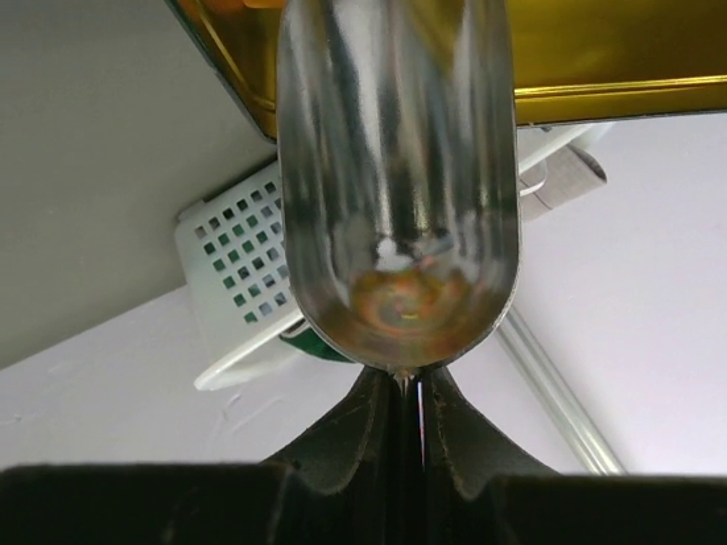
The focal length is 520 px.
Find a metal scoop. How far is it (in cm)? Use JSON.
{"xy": [397, 131], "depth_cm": 11.0}
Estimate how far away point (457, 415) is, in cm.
9.6
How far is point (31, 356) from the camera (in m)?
0.405
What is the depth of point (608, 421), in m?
0.662
